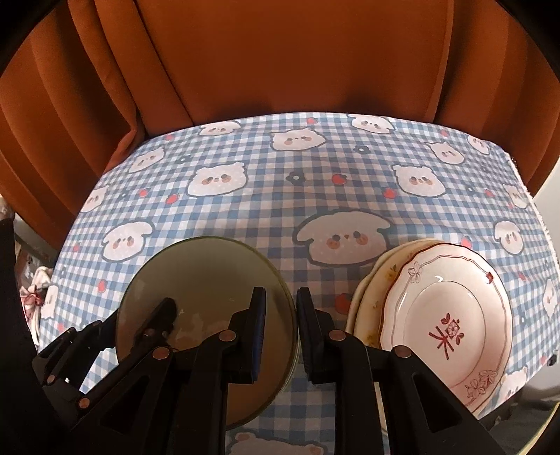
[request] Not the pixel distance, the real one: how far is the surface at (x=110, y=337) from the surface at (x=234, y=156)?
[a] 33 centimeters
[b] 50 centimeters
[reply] a
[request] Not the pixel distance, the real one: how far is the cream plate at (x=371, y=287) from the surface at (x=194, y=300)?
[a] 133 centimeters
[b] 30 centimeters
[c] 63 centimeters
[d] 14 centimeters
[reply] d
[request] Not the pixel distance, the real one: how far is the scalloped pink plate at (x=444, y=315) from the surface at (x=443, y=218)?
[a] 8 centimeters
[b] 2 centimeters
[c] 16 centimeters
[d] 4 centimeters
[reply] c
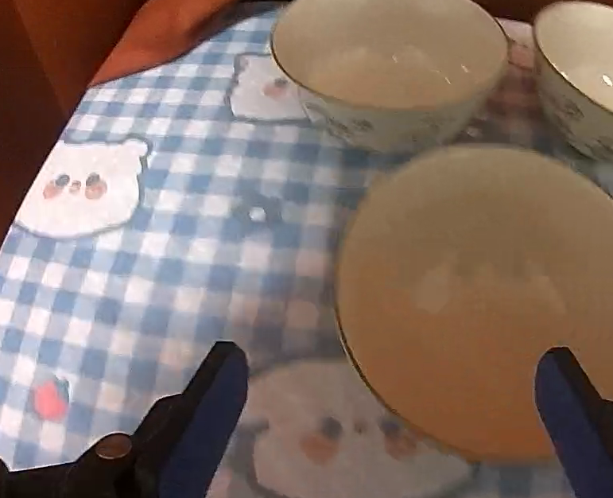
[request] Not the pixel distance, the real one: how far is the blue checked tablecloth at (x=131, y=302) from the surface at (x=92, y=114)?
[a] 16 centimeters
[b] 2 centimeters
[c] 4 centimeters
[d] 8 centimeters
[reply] a
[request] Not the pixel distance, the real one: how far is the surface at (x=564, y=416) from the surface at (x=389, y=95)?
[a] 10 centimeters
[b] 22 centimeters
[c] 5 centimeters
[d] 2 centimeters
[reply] b
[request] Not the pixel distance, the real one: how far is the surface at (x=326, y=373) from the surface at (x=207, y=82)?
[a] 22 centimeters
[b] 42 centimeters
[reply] a
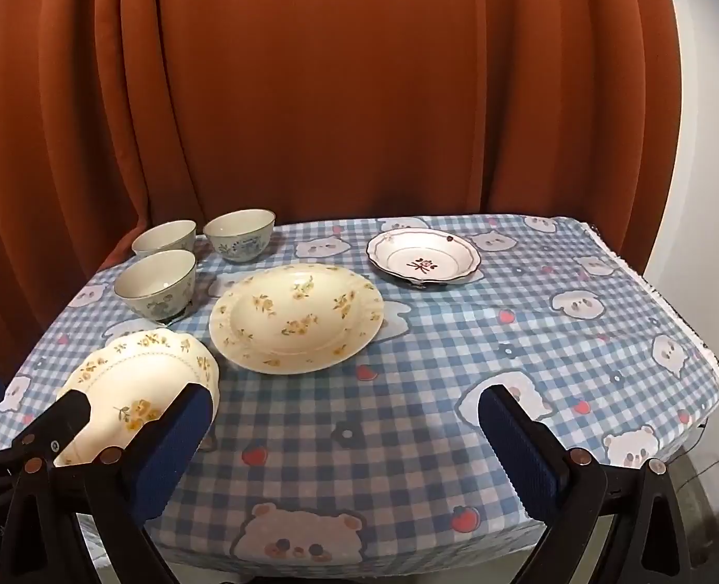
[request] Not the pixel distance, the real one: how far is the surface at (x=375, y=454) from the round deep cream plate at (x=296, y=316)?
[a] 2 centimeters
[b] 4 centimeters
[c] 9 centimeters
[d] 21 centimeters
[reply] d
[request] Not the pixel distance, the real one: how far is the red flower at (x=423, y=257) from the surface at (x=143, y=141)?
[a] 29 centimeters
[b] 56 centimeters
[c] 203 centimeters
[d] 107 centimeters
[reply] b
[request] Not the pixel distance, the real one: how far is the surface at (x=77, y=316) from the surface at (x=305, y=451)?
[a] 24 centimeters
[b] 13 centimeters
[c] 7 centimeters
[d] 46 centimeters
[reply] d
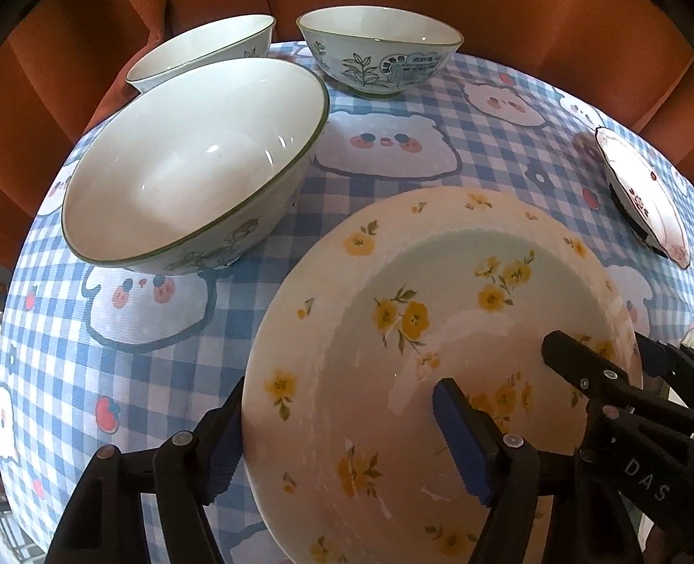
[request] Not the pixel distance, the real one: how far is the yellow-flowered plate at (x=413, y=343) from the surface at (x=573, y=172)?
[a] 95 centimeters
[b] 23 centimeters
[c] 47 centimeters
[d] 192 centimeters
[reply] b
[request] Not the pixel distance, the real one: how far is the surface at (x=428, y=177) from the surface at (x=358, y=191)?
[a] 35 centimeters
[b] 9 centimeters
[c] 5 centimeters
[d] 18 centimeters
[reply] c
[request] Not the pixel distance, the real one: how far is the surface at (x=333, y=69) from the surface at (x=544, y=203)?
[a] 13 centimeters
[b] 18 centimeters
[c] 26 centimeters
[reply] b
